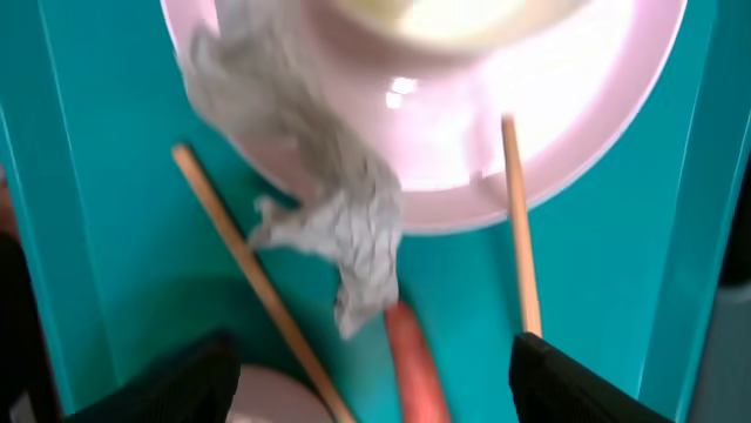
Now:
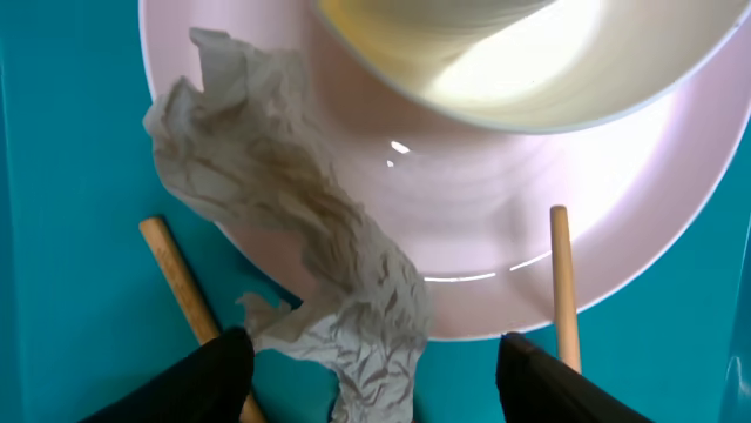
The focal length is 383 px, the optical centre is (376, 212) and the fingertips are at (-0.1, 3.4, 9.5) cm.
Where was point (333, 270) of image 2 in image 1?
[323, 167]
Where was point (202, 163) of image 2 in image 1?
[222, 89]
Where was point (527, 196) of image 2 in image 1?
[491, 115]
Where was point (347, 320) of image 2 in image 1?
[341, 215]
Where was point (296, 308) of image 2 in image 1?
[300, 206]
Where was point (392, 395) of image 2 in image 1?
[380, 274]
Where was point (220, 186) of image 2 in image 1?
[235, 106]
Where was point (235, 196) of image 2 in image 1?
[247, 113]
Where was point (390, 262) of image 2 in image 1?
[369, 162]
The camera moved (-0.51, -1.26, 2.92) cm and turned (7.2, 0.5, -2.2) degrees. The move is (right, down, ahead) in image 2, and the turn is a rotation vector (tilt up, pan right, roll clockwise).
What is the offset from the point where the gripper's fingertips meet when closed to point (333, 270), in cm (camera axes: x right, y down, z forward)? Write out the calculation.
Same point in image 1: (323, 167)
Lens distortion: small
With the camera's turn undone = (323, 167) rotated by (-7.2, -0.5, 2.2) degrees = (321, 213)
Disparity in y = 213 - 270 = -57 px
Pixels from centre = 213 - 212 = 1 px
Depth = (focal length * move down - pixels from centre * move ahead) / disparity = (383 * (-1.26) - 1 * 2.92) / (-57) = (-482.58 - 2.92) / (-57) = -485.5 / (-57) = 8.5 cm
Right of the camera = (x - centre x) * depth / focal length = (333 - 376) * 8.5 / 383 = -1.0 cm
Down from the camera = (y - centre y) * depth / focal length = (270 - 212) * 8.5 / 383 = 1.3 cm
From the fingertips = (right, down, depth) - fingertips = (-1.0, 1.3, 8.5) - (-0.1, 3.4, 9.5) = (-0.9, -2.1, -1.0) cm
Is that point where the fingertips would close? no
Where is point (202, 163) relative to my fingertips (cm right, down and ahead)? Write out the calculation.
Same point in image 1: (222, 89)
Lens distortion: small
With the camera's turn undone = (222, 89) rotated by (-7.2, -0.5, 2.2) degrees = (227, 134)
Disparity in y = 134 - 163 = -29 px
Pixels from centre = 134 - 212 = -78 px
Depth = (focal length * move down - pixels from centre * move ahead) / disparity = (383 * (-1.26) - (-78) * 2.92) / (-29) = (-482.58 - (-227.76)) / (-29) = -254.82 / (-29) = 8.8 cm
Right of the camera = (x - centre x) * depth / focal length = (202 - 376) * 8.8 / 383 = -4.0 cm
Down from the camera = (y - centre y) * depth / focal length = (163 - 212) * 8.8 / 383 = -1.1 cm
From the fingertips = (right, down, depth) - fingertips = (-4.0, -1.1, 8.8) - (-0.1, 3.4, 9.5) = (-3.9, -4.5, -0.7) cm
Is that point where the fingertips would close? no
